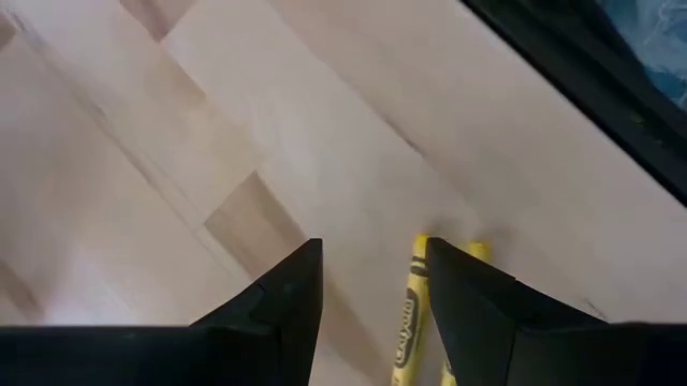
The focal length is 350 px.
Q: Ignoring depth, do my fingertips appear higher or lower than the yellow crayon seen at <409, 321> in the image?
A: higher
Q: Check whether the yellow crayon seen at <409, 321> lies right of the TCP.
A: yes
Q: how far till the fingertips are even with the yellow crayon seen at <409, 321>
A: 6 millimeters
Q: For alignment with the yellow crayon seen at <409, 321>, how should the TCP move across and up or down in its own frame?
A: 13 millimeters to the right / 30 millimeters down
